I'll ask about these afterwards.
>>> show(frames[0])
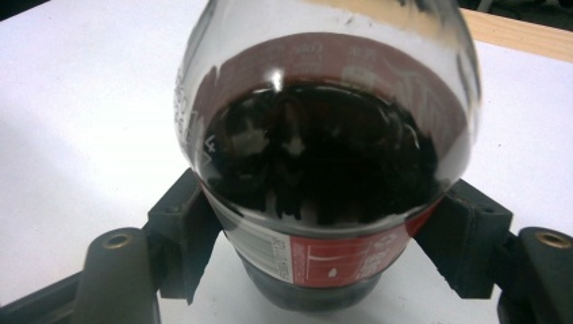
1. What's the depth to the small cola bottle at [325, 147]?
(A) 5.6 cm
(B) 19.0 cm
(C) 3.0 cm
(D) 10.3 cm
(A)
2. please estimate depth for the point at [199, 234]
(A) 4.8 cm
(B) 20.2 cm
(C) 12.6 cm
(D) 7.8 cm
(D)
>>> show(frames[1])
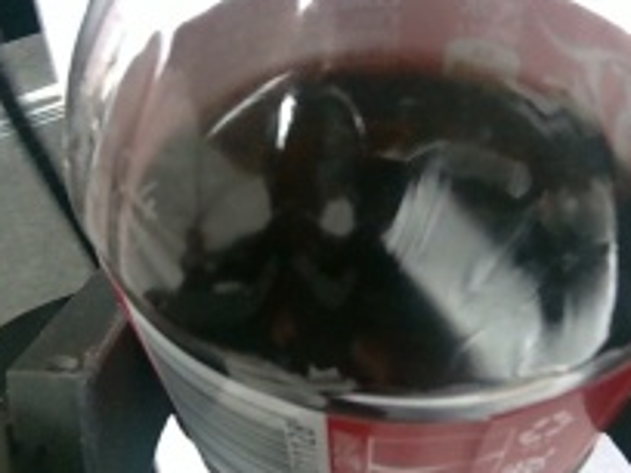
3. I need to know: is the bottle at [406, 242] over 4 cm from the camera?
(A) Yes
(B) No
(A)
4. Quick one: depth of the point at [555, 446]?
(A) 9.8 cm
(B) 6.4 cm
(B)
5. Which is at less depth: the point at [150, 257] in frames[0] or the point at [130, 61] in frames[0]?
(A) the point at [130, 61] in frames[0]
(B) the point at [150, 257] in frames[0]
(B)
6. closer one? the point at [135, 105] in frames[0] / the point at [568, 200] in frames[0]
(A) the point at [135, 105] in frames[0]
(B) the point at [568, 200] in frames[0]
(B)
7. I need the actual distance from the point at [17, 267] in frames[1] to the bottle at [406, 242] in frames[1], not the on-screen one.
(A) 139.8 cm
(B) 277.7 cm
(A)
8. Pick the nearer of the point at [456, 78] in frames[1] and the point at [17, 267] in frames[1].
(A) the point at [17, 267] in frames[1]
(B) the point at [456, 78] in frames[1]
(B)
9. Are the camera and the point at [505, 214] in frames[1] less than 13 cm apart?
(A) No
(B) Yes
(B)
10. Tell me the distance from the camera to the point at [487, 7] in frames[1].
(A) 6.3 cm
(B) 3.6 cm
(A)
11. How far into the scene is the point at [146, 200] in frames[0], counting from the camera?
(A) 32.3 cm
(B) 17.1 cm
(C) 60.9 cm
(B)
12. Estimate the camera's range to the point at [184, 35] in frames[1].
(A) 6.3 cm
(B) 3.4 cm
(A)
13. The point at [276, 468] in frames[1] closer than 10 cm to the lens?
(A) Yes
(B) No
(A)
